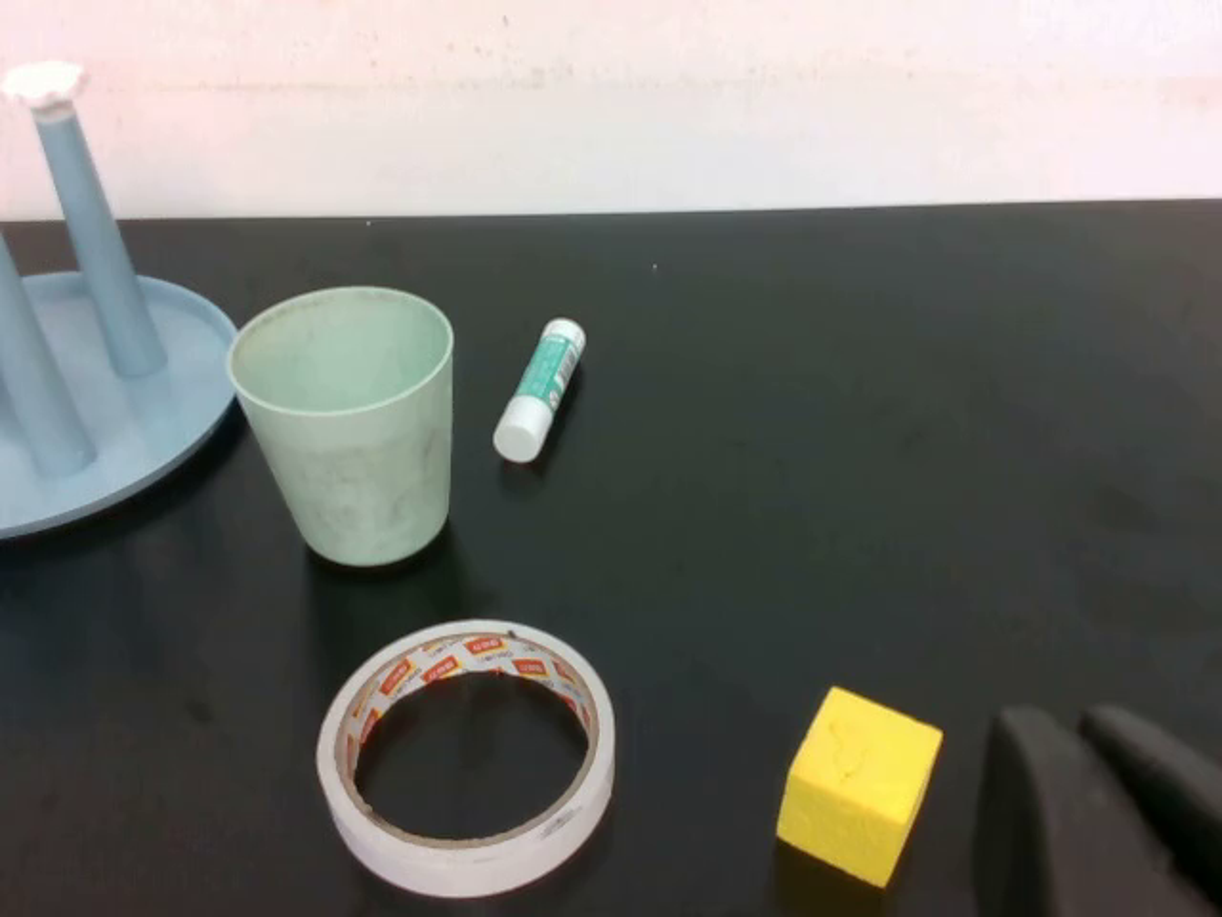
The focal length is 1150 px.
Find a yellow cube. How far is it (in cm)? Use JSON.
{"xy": [860, 784], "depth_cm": 33.5}
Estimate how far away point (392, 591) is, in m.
0.44
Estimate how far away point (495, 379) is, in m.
0.55
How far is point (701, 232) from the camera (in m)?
0.65
